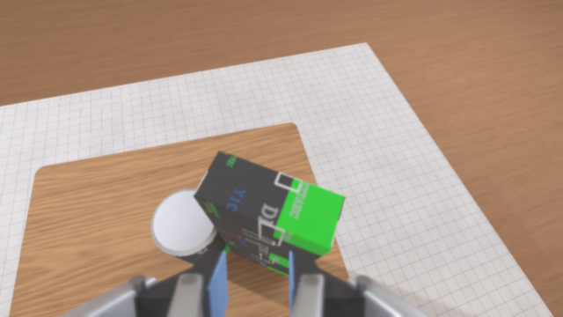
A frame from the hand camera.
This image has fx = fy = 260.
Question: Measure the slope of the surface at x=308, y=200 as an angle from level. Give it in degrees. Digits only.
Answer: 0

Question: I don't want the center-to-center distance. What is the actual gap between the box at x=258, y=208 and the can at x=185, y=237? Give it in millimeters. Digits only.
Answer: 6

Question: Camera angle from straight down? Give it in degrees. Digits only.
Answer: 28

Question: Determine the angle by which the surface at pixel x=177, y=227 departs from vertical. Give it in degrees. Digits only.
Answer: 90

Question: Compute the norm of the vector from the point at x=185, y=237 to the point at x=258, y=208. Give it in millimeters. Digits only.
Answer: 133

